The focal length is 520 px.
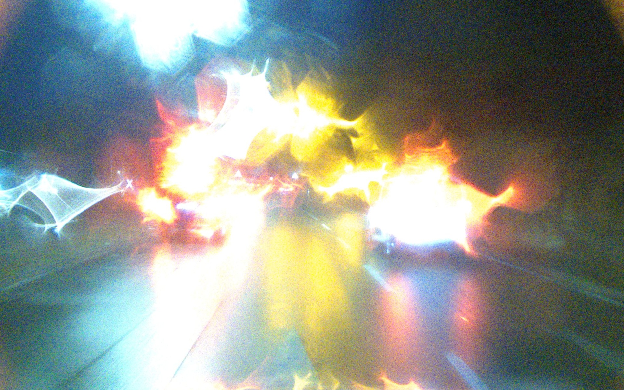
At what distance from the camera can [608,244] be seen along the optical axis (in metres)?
9.95

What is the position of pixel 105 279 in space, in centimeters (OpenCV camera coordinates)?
(-365, 144, 903)

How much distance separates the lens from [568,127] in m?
18.8

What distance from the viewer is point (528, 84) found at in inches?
973

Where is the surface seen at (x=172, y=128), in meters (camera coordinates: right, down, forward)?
(-8.00, -3.32, 28.95)

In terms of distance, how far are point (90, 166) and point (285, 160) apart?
112 ft

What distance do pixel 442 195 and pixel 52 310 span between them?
753 centimetres

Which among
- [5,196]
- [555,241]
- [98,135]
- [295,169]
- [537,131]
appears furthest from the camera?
[295,169]

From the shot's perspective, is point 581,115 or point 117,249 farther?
point 581,115

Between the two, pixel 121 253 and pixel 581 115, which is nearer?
pixel 121 253

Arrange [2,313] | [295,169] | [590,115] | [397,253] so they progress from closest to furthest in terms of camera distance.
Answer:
1. [2,313]
2. [397,253]
3. [590,115]
4. [295,169]

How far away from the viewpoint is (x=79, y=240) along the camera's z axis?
13.1 meters

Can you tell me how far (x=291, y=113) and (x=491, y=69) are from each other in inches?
778

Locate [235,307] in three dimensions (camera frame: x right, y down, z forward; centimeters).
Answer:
(-105, 142, 675)

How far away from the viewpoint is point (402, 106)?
39223mm

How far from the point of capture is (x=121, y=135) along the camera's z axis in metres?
47.4

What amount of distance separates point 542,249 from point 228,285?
755 cm

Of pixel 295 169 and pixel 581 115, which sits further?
pixel 295 169

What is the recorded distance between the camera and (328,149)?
6925 cm

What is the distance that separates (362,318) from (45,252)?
8.08 meters

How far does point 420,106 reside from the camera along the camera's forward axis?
37.3m

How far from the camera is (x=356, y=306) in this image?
6.93 metres

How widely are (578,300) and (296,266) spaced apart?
505 cm
